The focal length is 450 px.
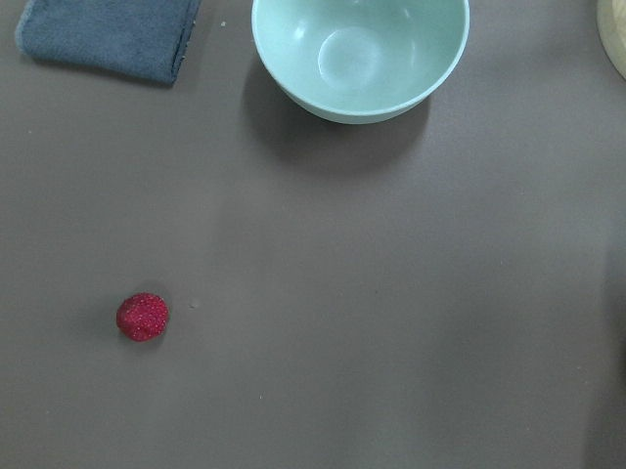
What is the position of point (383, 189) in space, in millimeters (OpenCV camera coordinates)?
(49, -31, 319)

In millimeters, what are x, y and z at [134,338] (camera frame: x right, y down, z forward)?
(-115, 68, 290)

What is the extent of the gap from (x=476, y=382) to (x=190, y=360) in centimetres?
19.1

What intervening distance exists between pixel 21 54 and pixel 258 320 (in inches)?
10.85

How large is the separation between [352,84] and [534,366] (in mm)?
229

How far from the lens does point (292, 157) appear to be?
326mm

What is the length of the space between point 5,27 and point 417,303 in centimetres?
37.7

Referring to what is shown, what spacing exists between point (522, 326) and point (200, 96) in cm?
28.0

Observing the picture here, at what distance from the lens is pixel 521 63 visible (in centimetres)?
33.0

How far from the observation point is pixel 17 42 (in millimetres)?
333

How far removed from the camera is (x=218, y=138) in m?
0.330

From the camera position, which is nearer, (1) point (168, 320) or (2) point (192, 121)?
(1) point (168, 320)

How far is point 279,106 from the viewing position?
33.2cm

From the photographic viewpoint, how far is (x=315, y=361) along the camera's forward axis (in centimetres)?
30.2

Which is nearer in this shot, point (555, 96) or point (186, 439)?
point (186, 439)

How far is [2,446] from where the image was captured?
30.0 centimetres

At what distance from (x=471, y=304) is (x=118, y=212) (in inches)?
10.03

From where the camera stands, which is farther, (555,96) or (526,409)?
(555,96)

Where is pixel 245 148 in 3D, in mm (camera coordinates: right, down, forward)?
(-50, -62, 328)

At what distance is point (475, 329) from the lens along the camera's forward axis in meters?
0.302

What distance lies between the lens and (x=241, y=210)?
1.053 feet
